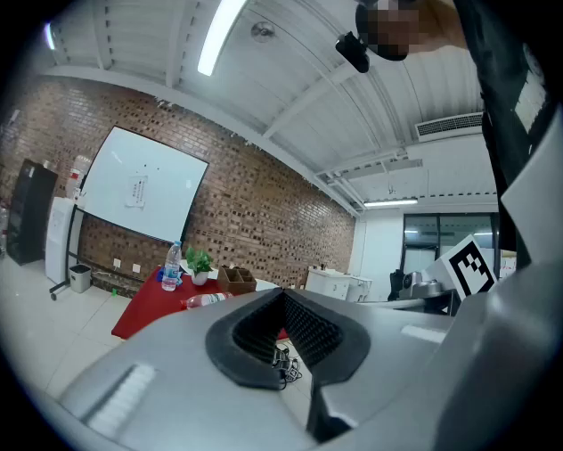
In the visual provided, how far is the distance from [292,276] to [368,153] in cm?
266.5

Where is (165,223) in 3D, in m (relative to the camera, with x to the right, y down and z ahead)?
(-1.105, -0.020, 1.047)

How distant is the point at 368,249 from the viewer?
348.5 cm

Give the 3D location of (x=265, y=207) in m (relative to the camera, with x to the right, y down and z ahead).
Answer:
(-0.243, -0.285, 2.069)

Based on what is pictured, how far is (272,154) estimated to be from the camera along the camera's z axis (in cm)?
212.8

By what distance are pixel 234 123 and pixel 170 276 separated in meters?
2.20

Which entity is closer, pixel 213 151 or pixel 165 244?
pixel 165 244

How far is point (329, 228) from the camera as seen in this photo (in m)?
3.07

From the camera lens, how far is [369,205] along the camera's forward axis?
324.3 centimetres

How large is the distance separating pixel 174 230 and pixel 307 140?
242.5 centimetres

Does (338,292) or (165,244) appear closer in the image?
(165,244)

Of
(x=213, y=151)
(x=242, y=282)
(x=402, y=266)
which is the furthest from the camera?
(x=402, y=266)

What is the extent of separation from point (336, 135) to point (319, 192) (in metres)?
1.23

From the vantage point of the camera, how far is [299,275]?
249.6cm

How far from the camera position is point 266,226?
2.08 meters

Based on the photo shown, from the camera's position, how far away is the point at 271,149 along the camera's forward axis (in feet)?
6.94

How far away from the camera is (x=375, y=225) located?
355.0cm
